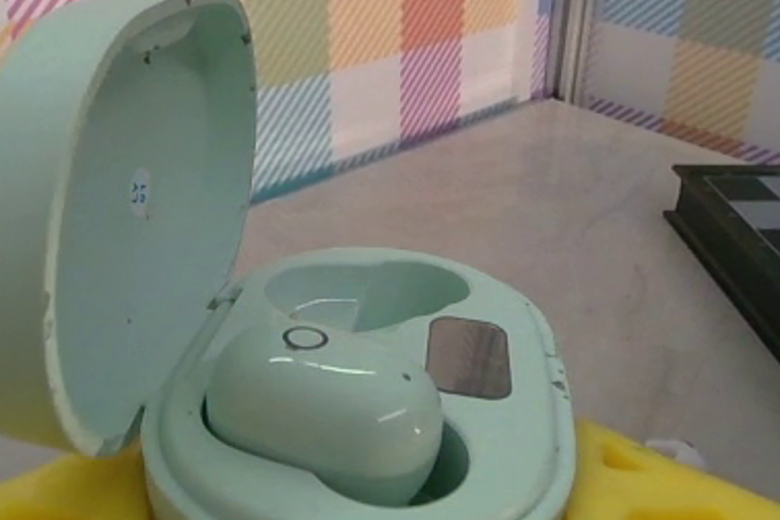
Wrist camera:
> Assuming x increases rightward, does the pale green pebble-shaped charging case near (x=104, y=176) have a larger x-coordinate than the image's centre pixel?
no
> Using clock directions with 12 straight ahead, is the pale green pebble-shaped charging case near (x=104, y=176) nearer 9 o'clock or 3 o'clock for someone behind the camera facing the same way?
9 o'clock
